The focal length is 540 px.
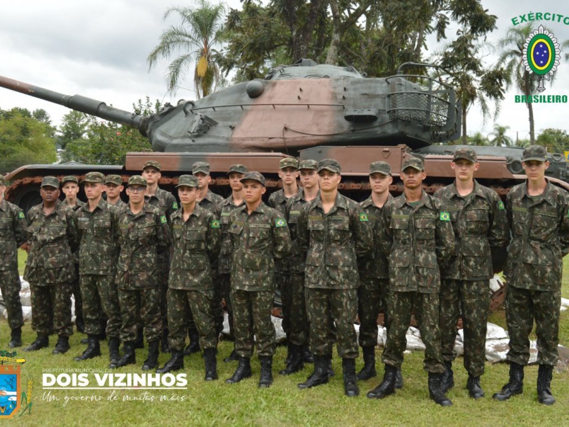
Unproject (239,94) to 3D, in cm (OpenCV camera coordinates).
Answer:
(-68, -178, 817)

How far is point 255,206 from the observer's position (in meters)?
4.98

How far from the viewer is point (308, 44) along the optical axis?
19.5 metres

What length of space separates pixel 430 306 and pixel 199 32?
19.8m

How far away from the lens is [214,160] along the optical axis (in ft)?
22.8

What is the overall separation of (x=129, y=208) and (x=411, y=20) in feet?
51.3

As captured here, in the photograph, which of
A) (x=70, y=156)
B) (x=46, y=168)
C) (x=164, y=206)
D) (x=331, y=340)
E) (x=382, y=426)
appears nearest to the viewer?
(x=382, y=426)

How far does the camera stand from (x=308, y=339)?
17.7 feet

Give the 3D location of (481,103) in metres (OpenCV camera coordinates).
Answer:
(7.89, -4.40, 21.88)

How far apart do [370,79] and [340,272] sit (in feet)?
12.6

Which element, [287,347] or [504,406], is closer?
[504,406]

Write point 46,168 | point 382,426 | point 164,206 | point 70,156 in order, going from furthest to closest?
point 70,156
point 46,168
point 164,206
point 382,426

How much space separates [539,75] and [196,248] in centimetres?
1106

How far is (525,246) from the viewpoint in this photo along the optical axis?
15.3ft

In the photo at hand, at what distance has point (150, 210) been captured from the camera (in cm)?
541

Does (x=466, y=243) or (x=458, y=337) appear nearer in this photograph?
(x=466, y=243)

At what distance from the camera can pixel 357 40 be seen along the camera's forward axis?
21529 millimetres

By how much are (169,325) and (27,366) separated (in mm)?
1626

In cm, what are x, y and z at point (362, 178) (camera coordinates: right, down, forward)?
(95, -43, 668)

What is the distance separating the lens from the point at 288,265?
5.41 m

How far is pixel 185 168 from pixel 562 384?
4.83 meters

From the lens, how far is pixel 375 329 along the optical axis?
520 centimetres

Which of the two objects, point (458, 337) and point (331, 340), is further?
point (458, 337)
